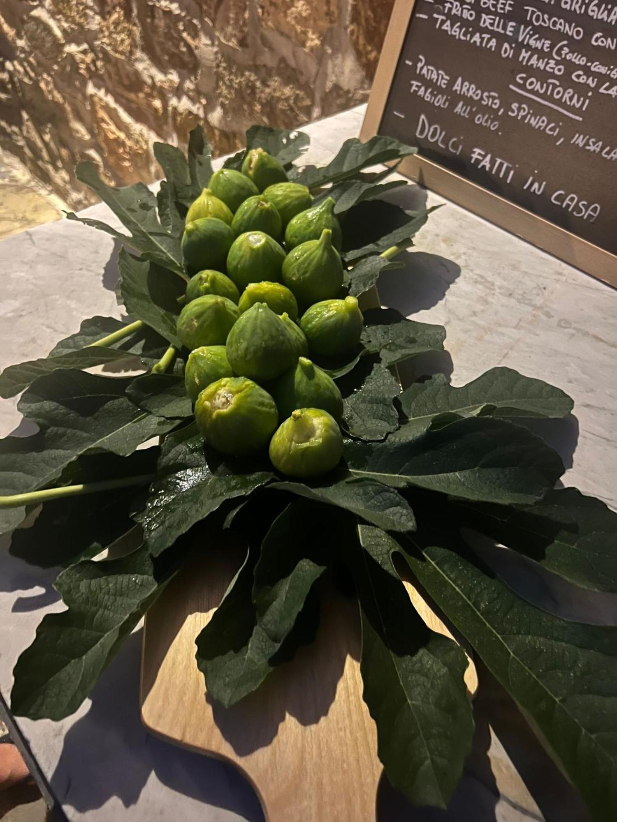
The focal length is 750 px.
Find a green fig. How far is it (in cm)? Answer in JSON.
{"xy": [236, 416], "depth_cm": 44.6}
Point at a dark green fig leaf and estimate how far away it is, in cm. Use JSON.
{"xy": [409, 680], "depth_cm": 41.9}
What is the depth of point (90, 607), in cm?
43.8
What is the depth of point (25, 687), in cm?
41.0
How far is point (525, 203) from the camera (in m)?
0.769
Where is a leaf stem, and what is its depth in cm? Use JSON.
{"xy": [119, 334], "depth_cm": 59.1}
